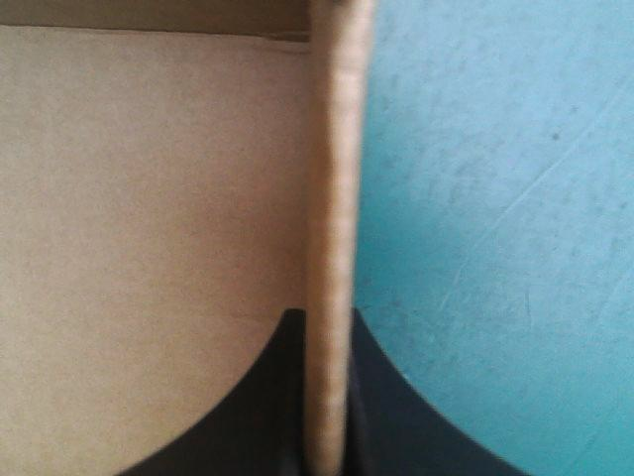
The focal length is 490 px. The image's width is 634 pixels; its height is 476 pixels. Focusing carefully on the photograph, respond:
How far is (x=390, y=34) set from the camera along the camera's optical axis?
0.15 meters

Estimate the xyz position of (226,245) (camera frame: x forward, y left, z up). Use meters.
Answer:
(0.163, 0.030, -0.010)

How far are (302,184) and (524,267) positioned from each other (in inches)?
3.10

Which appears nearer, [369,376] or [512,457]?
[369,376]

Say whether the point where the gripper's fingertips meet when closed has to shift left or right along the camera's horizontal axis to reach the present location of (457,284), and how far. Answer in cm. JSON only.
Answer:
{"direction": "right", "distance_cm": 4.7}

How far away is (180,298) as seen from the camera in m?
0.17

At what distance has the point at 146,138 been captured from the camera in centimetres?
15.7

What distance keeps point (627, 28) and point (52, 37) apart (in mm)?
175

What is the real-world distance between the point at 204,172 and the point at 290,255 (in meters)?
0.04

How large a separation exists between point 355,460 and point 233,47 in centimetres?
12.1

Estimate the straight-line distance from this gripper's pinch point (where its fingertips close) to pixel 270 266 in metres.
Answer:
0.05

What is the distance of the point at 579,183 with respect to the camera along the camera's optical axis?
15.7 centimetres

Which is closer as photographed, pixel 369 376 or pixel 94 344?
pixel 369 376

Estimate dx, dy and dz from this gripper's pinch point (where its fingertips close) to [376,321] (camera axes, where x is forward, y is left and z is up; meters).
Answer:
(0.049, -0.020, -0.005)

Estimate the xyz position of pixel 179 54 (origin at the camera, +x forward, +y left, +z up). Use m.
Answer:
(0.150, 0.042, 0.049)

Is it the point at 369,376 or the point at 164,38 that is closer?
the point at 369,376

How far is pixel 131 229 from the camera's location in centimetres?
16.4

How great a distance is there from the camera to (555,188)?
0.519 feet

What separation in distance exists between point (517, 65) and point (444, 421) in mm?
117

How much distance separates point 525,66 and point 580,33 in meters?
0.02

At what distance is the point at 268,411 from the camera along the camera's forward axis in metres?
0.08

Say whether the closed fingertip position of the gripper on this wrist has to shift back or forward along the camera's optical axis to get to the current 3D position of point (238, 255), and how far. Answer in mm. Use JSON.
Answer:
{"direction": "forward", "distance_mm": 41}

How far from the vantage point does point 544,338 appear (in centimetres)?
16.8

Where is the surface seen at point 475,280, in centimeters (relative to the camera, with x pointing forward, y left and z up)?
(16.6, -5.4, -2.2)

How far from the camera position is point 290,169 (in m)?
0.16
